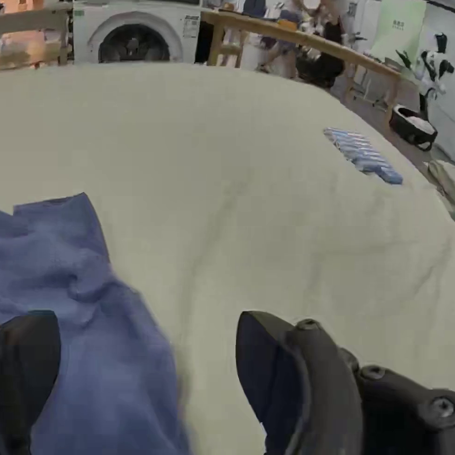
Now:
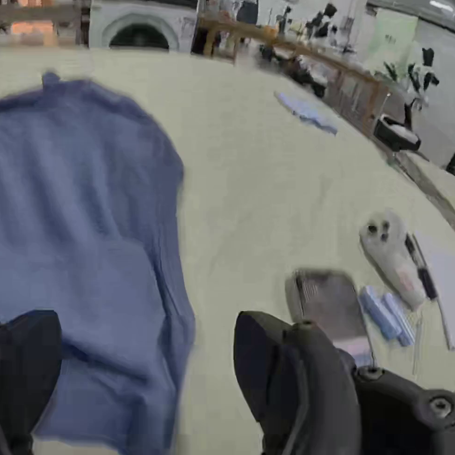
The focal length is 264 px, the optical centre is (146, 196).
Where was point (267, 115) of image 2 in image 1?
[328, 178]
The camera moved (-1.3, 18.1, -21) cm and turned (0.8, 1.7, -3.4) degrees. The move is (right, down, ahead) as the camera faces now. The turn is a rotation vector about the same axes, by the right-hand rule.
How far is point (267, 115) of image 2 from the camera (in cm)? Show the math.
Same point in image 1: (328, 178)
Lens distortion: too large to triangulate
Depth by eye ≈ 55.9 cm
